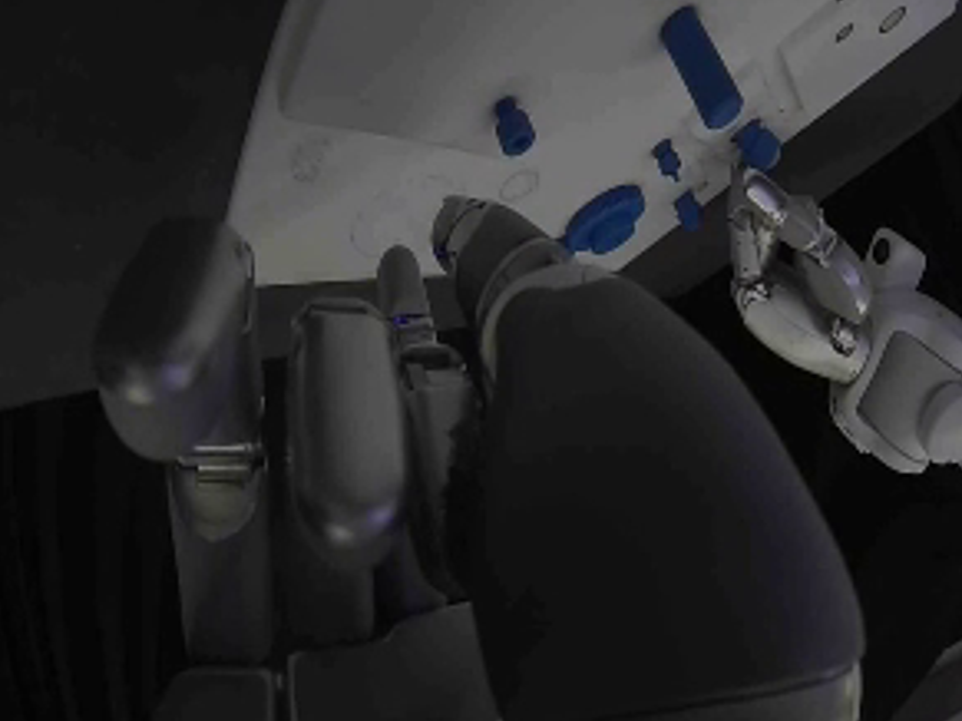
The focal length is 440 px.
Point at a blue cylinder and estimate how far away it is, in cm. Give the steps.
Location: (692, 54)
Edges: (675, 15), (730, 124)
Size in pixels = √((730 - 675)² + (124 - 15)²) = 122 px
True size ≈ 4.1 cm
Distance = focal length × true size / size in pixels = 440 × 4.1 / 122 = 14.8 cm
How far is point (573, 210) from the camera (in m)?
0.30
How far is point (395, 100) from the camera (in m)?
0.14
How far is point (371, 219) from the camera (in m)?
0.22
